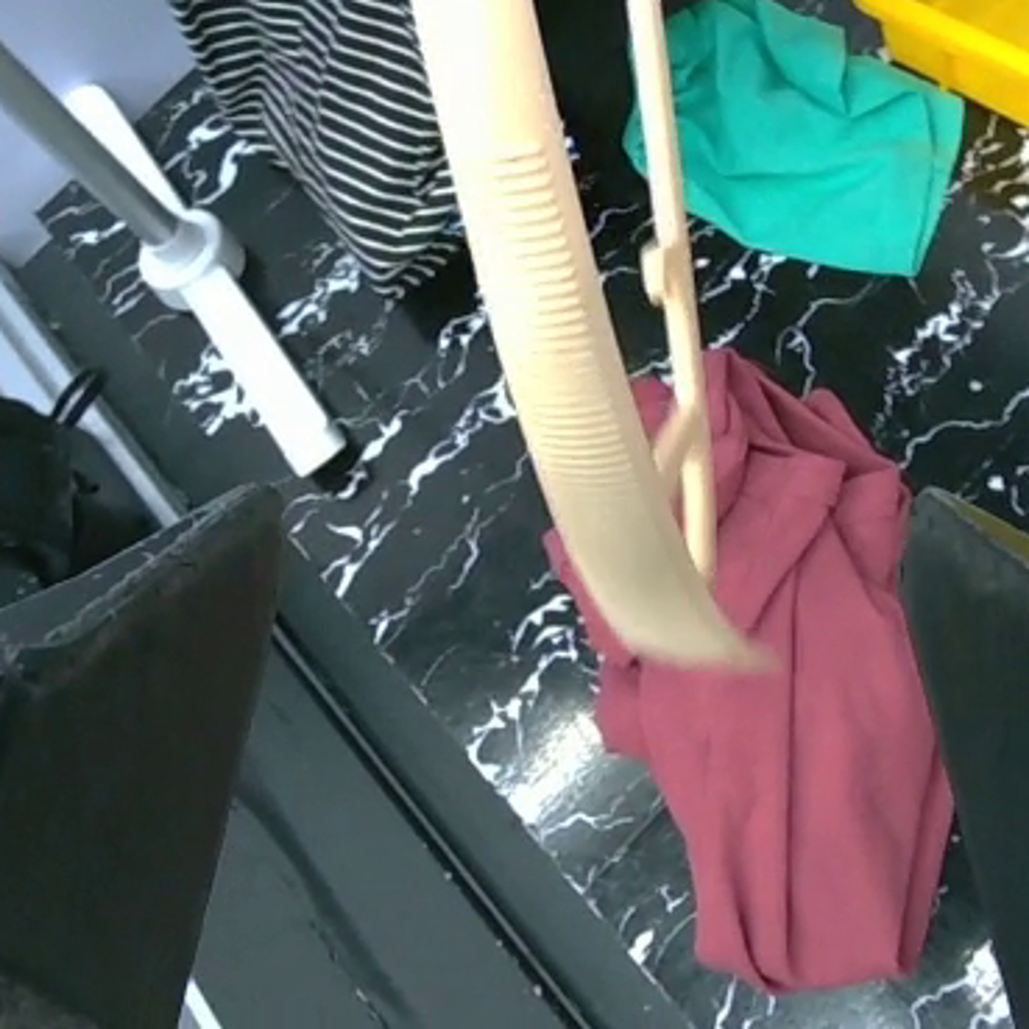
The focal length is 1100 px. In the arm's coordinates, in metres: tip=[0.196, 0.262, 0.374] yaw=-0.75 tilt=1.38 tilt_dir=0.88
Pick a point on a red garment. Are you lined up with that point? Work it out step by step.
Red garment: at (801, 779)
Where the gripper would land if it went straight down: (580, 513)
Error right in the image ≈ -0.010 m (measured in the arm's xy plane; from this camera angle, the point appears right of the landing spot)
Error up in the image ≈ 0.007 m (measured in the arm's xy plane; from this camera angle, the point appears below the landing spot)
Image right, in the arm's axes = (cos(yaw), sin(yaw)) = (cos(-0.75), sin(-0.75)) = (0.732, -0.682)
Image up, in the arm's axes = (-sin(yaw), cos(yaw)) = (0.682, 0.732)
Move = error right × image right + error up × image up = -0.010 × (0.732, -0.682) + 0.007 × (0.682, 0.732) = (-0.003, 0.012) m
Target = tip + move = (0.196, 0.262) + (-0.003, 0.012) = (0.193, 0.274) m
Length of the move = √((-0.003)² + 0.012²) = 0.012 m
Lined up (within 0.02 m)? 0.012 < 0.02, so yes
